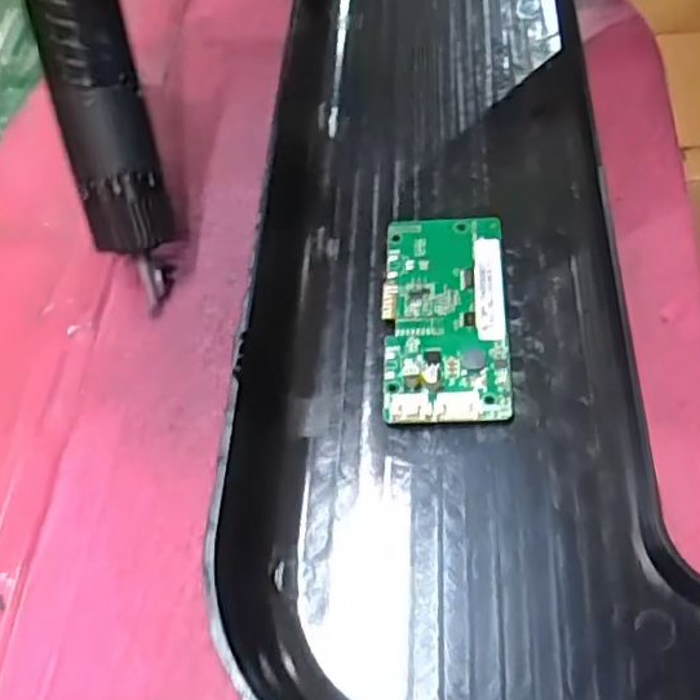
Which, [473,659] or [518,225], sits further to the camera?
[518,225]

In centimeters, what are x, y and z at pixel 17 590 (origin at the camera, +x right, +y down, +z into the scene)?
(-11.2, 8.2, 27.9)

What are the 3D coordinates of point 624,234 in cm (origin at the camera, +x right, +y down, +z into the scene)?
(12.1, -5.1, 31.5)

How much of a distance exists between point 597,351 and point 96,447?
19.5 centimetres

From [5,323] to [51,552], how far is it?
0.107m

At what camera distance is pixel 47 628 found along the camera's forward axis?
0.885ft

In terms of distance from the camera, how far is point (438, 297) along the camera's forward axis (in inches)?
11.86

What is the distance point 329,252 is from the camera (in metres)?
0.330

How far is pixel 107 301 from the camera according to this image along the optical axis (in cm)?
33.3

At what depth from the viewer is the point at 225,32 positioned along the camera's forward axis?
42.7cm

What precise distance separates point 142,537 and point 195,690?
0.057m

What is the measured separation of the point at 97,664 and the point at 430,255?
19.0 centimetres

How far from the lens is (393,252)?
317 mm

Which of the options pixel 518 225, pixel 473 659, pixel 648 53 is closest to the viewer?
pixel 473 659

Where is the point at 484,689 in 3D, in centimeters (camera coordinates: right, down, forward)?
(4.3, 10.4, 23.2)

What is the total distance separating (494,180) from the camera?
1.096 feet

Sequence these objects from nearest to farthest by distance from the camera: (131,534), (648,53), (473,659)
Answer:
1. (473,659)
2. (131,534)
3. (648,53)

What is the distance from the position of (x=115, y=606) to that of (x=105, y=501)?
1.53 inches

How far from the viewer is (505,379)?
27.9 centimetres

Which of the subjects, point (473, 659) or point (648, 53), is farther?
point (648, 53)

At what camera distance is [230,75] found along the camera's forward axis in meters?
0.405

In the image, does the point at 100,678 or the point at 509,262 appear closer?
the point at 100,678

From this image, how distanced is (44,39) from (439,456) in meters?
0.208
